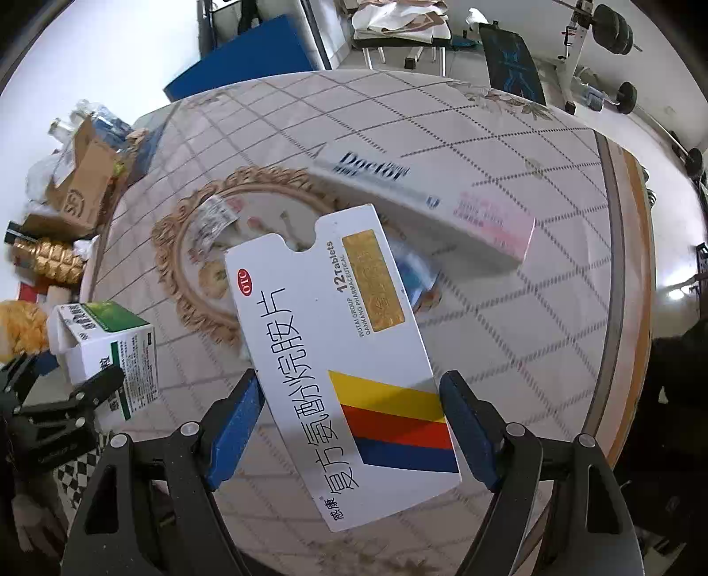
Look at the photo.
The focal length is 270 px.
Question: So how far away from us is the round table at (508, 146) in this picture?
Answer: Seen from the camera, the round table at (508, 146) lies at a depth of 0.217 m.

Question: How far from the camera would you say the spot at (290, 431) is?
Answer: The depth of the spot at (290, 431) is 0.104 m.

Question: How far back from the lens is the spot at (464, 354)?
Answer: In camera coordinates, the spot at (464, 354) has a depth of 0.200 m.

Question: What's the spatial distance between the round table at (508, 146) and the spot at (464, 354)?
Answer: The spot at (464, 354) lies at a distance from the round table at (508, 146) of about 0.217 m.

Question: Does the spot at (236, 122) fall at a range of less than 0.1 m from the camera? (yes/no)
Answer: no

